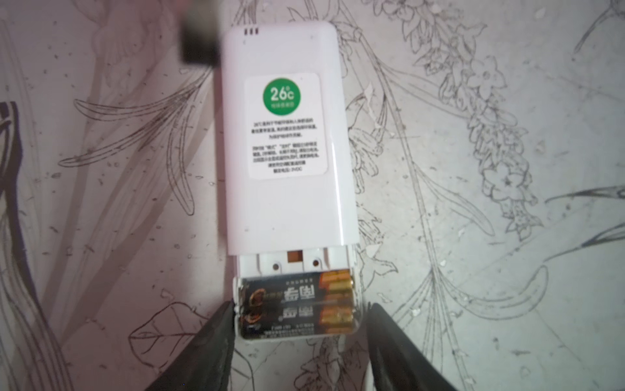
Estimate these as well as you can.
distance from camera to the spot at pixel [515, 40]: 11.5 cm.
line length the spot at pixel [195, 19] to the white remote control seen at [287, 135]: 8.8 cm.
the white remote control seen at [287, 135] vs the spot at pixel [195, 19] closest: The white remote control seen at [287, 135].
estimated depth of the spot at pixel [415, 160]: 10.7 cm.
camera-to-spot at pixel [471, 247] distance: 10.1 cm.
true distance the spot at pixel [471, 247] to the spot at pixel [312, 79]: 10.2 cm.
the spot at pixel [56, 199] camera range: 10.7 cm.
